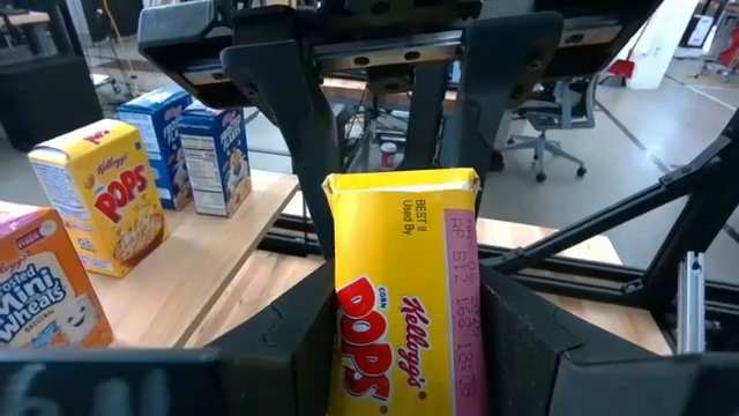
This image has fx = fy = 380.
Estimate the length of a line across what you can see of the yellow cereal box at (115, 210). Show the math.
Physical size ≈ 12.7 cm
Opposite edges: (76, 131), (140, 259)
Size in pixels = √((140 - 76)² + (259 - 131)²) = 143 px
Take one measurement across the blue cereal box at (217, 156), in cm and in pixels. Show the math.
Physical size ≈ 7.0 cm
Opposite edges: (186, 161), (247, 153)
Size in pixels = √((247 - 186)² + (161 - 153)²) = 62 px
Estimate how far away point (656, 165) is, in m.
2.92
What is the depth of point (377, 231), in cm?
8.1
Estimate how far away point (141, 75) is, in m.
4.04
